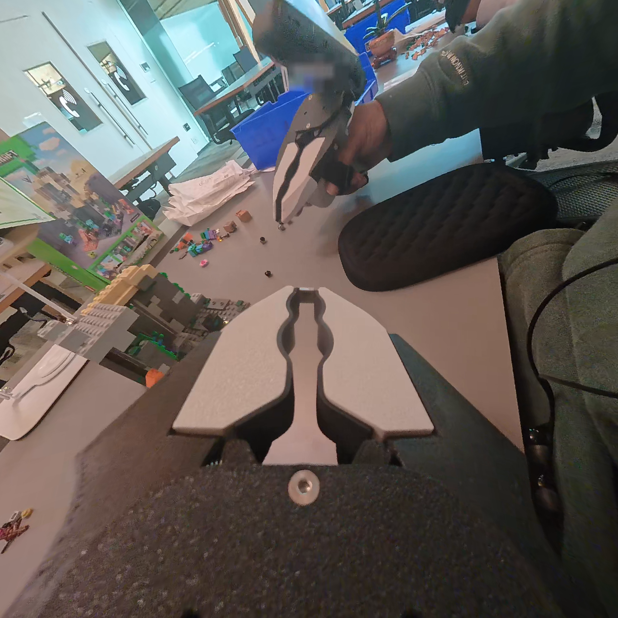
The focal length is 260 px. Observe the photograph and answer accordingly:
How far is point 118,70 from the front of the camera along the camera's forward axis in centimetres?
433.5

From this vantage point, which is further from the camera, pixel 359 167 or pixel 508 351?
pixel 359 167

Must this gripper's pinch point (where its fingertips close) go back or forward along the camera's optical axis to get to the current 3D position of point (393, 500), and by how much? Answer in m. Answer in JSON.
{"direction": "back", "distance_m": 0.096}

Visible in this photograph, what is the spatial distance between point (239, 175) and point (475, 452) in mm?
686

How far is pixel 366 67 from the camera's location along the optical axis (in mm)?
590

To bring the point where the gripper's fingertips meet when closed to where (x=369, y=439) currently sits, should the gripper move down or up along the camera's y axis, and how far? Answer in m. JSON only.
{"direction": "down", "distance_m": 0.042}

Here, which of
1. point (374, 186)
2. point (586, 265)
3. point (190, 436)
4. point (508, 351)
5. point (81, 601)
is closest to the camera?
point (81, 601)

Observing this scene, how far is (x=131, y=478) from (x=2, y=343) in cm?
196.9

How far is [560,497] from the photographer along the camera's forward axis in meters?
0.118

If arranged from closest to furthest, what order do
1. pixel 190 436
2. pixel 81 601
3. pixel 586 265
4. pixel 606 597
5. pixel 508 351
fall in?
pixel 81 601 < pixel 190 436 < pixel 606 597 < pixel 586 265 < pixel 508 351

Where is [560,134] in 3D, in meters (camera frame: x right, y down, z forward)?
(0.708, -0.492, 0.731)

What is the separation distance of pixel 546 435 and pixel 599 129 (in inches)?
45.55

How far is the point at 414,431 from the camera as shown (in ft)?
0.208

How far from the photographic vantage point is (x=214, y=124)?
123.40 inches

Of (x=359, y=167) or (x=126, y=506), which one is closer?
(x=126, y=506)

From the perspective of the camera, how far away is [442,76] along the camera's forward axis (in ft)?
0.874

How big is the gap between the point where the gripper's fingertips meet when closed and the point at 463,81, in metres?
0.295

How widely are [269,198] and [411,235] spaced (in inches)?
13.86

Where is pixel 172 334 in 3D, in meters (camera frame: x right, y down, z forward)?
(-0.166, 0.032, 0.316)

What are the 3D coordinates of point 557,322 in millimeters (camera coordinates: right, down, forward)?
(137, 7, 143)

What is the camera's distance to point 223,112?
2966 millimetres

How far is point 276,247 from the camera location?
377 mm

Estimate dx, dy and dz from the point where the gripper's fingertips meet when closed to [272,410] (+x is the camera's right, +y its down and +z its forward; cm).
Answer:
(-0.8, 3.6, -7.6)

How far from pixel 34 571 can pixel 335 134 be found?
0.460 metres

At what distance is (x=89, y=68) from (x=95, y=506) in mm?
6391

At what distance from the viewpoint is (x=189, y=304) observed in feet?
1.105
